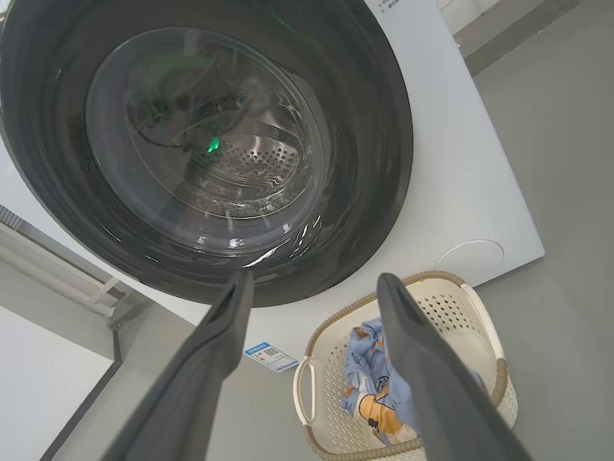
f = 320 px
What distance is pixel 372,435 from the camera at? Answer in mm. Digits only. 464
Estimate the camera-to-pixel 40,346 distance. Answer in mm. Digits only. 1389
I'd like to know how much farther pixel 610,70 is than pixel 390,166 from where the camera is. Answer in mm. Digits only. 312
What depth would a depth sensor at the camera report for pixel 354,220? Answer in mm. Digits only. 389
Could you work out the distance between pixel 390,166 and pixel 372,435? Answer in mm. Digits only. 389
